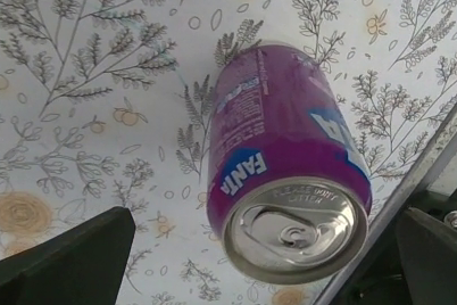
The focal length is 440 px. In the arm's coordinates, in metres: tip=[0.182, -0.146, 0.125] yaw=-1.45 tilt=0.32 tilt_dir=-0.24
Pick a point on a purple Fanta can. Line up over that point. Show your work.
Purple Fanta can: pixel (290, 198)
Spot straight below the gripper: (261, 203)
Error right in the picture ≈ 0.010 m
Error up in the picture ≈ 0.002 m
Picture right, in the arm's axes = (cos(yaw), sin(yaw)) = (cos(-1.45), sin(-1.45)) = (0.121, -0.993)
Picture up, in the arm's axes = (-sin(yaw), cos(yaw)) = (0.993, 0.121)
Move = error right × picture right + error up × picture up = 0.010 × (0.121, -0.993) + 0.002 × (0.993, 0.121) = (0.003, -0.010) m
Goal = tip + move = (0.182, -0.146) + (0.003, -0.010) = (0.185, -0.156) m
Length of the move = √(0.003² + (-0.010)²) = 0.010 m
Lined up before moving (within 0.02 m)? 0.010 < 0.02, so yes
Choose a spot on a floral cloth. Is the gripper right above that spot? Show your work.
Floral cloth: pixel (81, 10)
Spot straight below the gripper: (261, 203)
Error right in the picture ≈ -0.079 m
Error up in the picture ≈ 0.039 m
Picture right, in the arm's axes = (cos(yaw), sin(yaw)) = (cos(-1.45), sin(-1.45)) = (0.121, -0.993)
Picture up, in the arm's axes = (-sin(yaw), cos(yaw)) = (0.993, 0.121)
Move = error right × picture right + error up × picture up = -0.079 × (0.121, -0.993) + 0.039 × (0.993, 0.121) = (0.029, 0.083) m
Goal = tip + move = (0.182, -0.146) + (0.029, 0.083) = (0.211, -0.063) m
Length of the move = √(0.029² + 0.083²) = 0.088 m
Lined up (within 0.02 m)? 0.088 ≥ 0.02, so no
